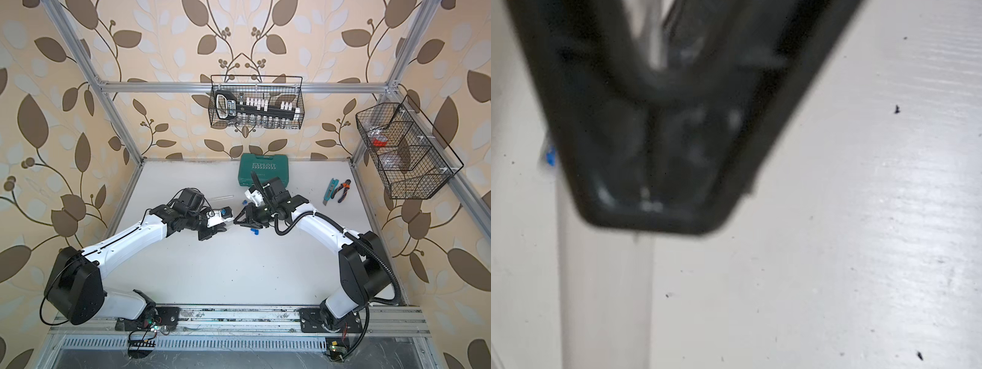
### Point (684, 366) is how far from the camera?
Looks like 21.8 cm.

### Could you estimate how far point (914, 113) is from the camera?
I'd estimate 26.3 cm.

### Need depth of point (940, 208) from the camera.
Maybe 25.2 cm.

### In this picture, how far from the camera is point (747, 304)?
22.9 cm, roughly.

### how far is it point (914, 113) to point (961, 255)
The distance is about 6.3 cm.

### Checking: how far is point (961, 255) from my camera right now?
It's about 24.7 cm away.

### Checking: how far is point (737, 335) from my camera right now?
Approximately 22.5 cm.

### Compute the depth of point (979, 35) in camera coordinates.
Close to 27.8 cm.

